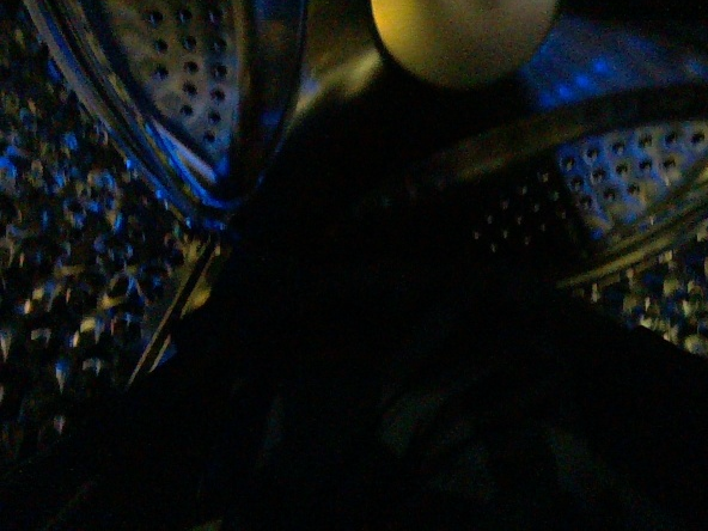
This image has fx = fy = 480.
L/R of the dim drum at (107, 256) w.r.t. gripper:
left
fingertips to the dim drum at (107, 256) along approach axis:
15.7cm
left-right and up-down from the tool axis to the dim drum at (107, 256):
left 16.9cm / down 7.3cm
